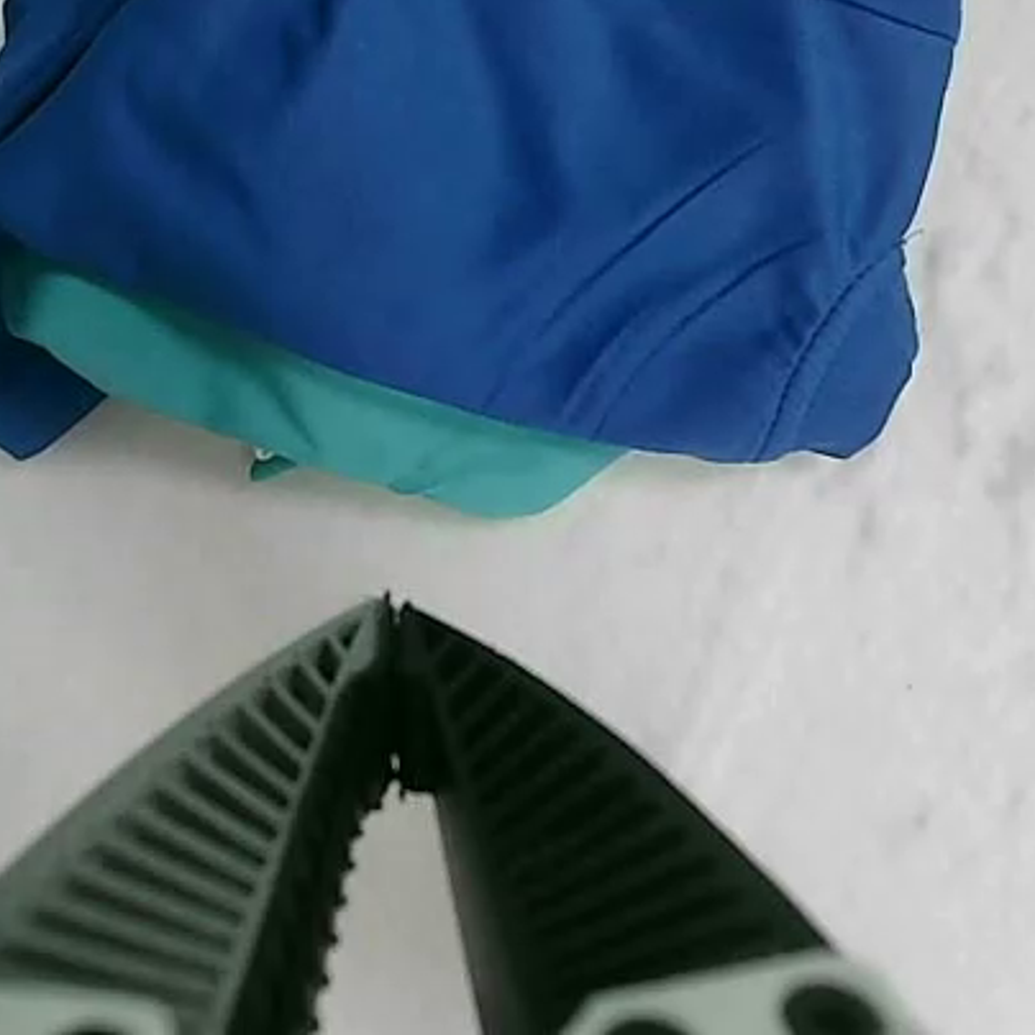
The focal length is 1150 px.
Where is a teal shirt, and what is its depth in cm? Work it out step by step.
Pixel: (336, 423)
Edges: (4, 319), (556, 502)
Size in the image = sqrt((556 - 4)^2 + (502 - 319)^2) = 582 px
Real size: about 13.7 cm
Distance from the camera = focal length * real size / size in the image = 1150 * 13.7 / 582 = 27.1 cm
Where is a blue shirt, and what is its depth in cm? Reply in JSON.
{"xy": [488, 114], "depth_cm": 25.9}
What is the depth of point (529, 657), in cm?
29.2
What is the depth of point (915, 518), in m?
0.28
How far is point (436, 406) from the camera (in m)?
0.27
